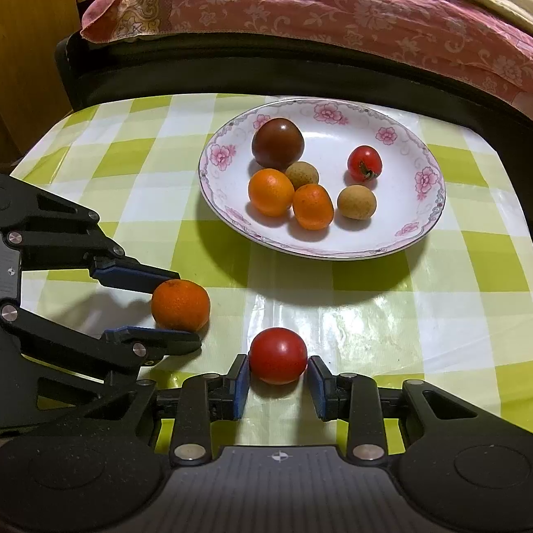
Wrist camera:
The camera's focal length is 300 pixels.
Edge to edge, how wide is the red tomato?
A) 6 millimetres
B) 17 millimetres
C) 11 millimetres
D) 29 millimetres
D

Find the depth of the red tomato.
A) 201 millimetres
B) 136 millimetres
B

